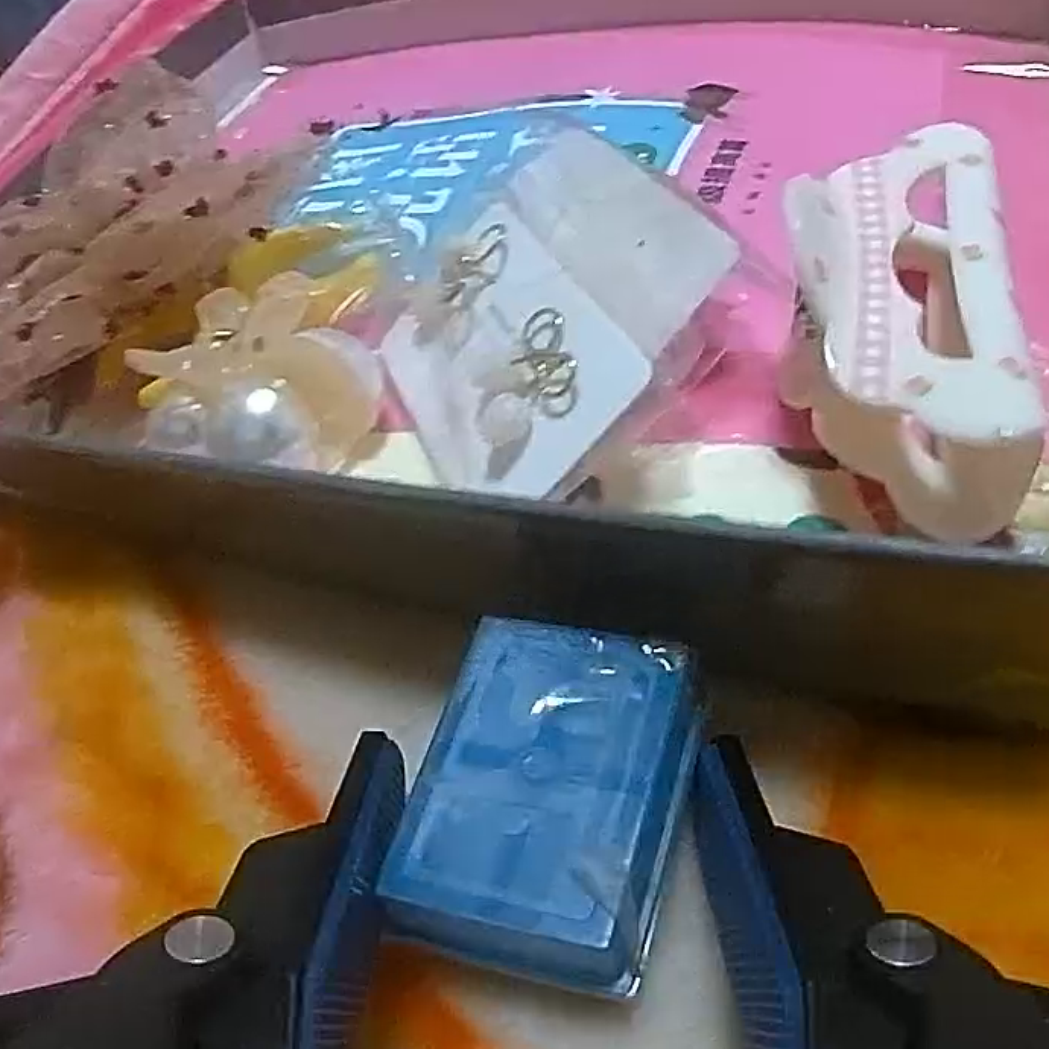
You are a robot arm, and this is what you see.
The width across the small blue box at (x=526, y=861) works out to 0.03 metres.
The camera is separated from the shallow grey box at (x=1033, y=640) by 0.10 metres.
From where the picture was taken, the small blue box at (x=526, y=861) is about 0.10 metres away.
